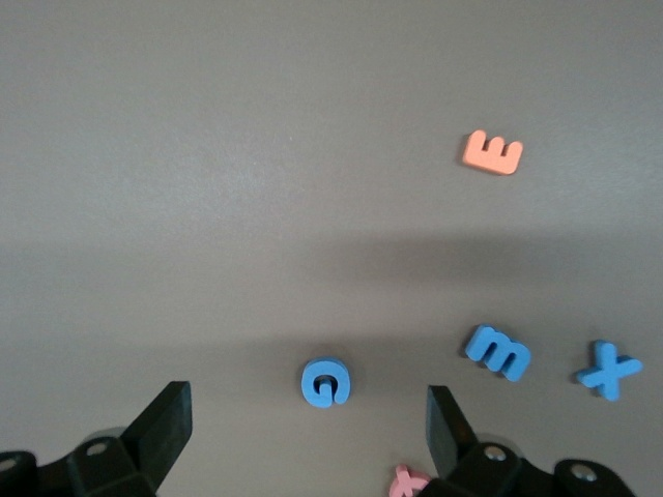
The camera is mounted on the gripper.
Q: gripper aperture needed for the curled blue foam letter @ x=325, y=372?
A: 31 mm
